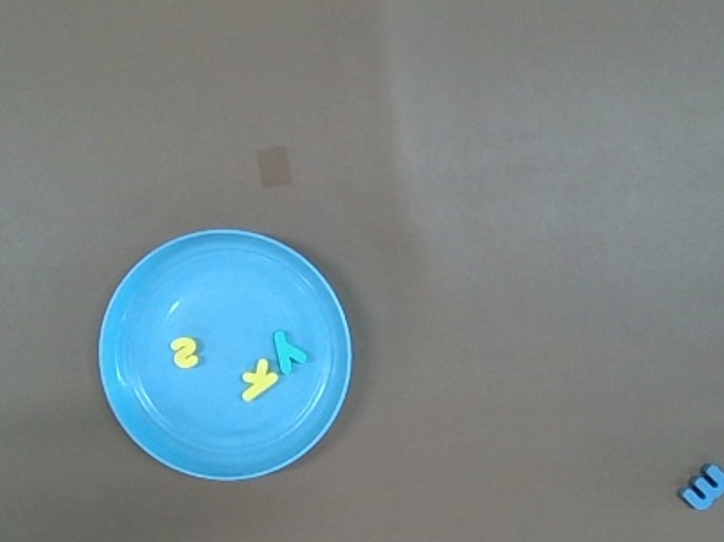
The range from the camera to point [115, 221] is 22 inches.
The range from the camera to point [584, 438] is 23 inches.
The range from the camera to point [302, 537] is 22 inches.
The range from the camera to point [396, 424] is 22 inches.
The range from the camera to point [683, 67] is 23 inches.
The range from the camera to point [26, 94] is 22 inches.
